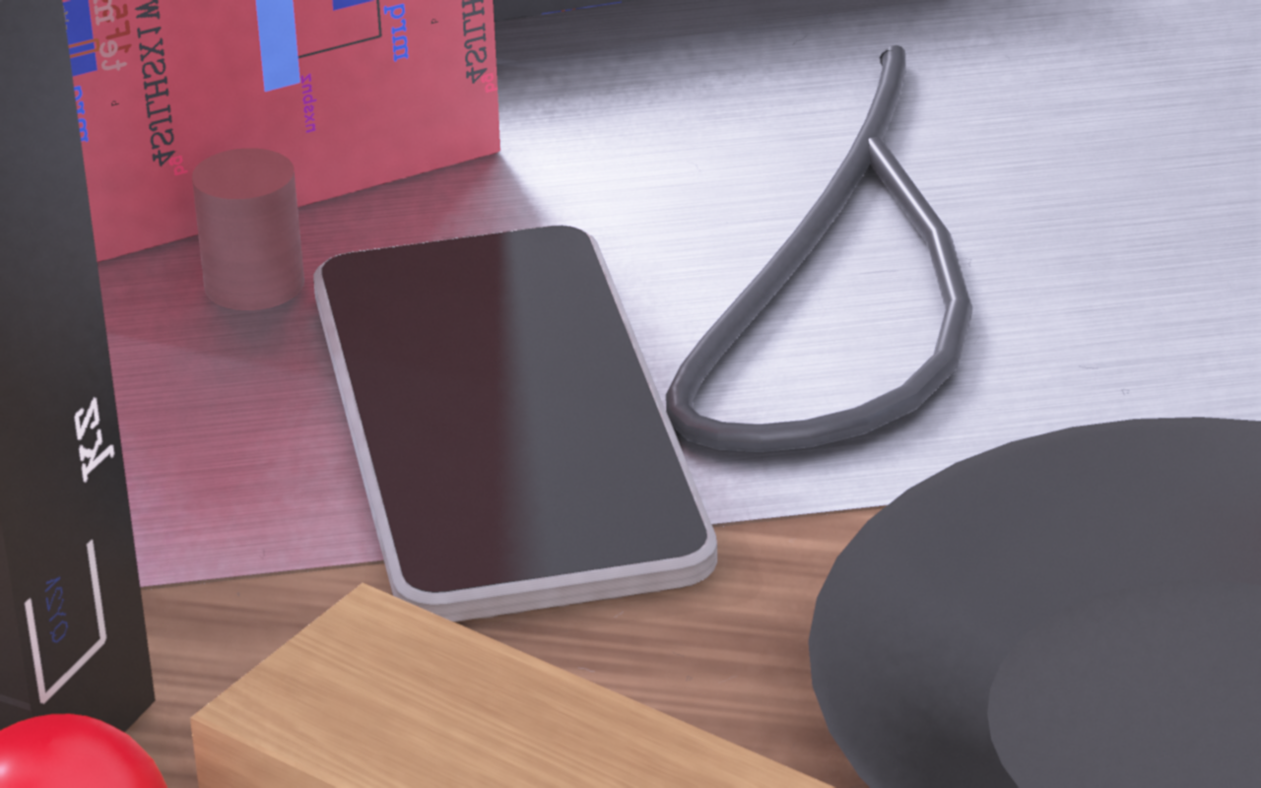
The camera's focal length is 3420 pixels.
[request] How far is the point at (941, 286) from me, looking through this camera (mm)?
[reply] about 827 mm
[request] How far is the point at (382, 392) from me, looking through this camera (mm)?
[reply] about 788 mm
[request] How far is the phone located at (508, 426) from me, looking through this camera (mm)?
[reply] about 775 mm
